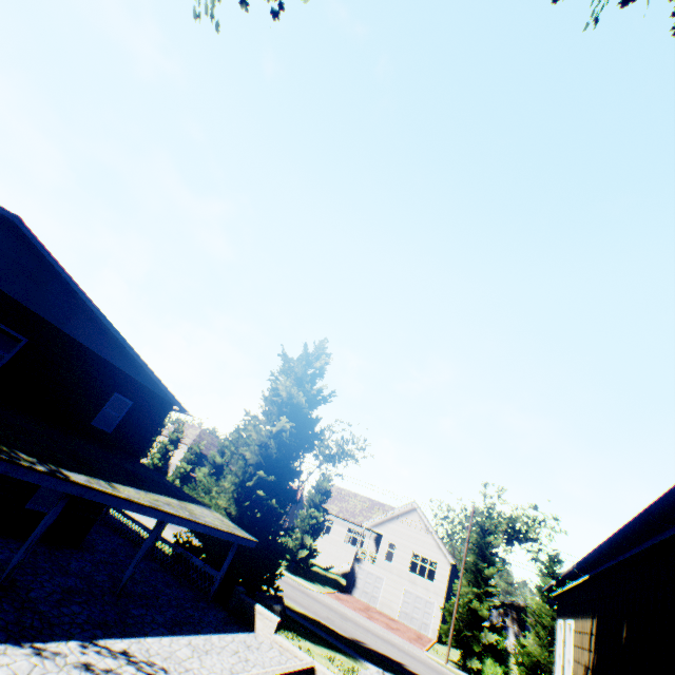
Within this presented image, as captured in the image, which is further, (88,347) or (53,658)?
(88,347)

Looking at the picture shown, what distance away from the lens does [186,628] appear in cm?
1191

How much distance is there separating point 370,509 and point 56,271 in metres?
47.8

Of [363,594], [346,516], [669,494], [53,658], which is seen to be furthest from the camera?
[346,516]

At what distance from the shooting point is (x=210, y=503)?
19453 millimetres

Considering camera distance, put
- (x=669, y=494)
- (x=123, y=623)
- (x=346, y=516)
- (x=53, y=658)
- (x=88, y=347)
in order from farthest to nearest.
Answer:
(x=346, y=516) → (x=88, y=347) → (x=123, y=623) → (x=53, y=658) → (x=669, y=494)

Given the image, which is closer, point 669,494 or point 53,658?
point 669,494

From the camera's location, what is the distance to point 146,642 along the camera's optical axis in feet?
32.1

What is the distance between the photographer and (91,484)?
10250mm

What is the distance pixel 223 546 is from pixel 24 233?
16.4 meters

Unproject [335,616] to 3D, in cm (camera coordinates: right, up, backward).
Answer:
(-12, -2083, -2520)

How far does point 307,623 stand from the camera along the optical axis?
19.2 metres

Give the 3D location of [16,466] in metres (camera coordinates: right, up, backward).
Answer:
(-8.26, -3.32, -8.68)

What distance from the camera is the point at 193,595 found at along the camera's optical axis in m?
15.5

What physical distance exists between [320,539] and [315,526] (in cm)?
1084

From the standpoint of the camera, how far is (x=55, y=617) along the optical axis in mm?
8969

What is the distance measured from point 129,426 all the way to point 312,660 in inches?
498

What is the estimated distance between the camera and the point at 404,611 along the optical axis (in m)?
34.5

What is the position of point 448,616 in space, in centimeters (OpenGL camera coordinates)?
(930, -2331, -2820)

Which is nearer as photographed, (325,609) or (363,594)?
(325,609)

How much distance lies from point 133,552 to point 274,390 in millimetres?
11029

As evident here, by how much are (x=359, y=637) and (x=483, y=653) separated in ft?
40.7

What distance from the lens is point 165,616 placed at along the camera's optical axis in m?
12.0
